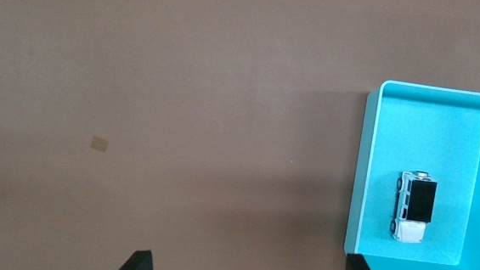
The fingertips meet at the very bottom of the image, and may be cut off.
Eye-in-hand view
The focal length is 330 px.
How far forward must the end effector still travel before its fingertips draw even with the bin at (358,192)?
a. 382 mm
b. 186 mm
a
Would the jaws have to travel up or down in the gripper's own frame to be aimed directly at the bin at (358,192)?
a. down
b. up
a
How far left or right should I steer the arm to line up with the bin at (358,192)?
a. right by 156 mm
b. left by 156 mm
a
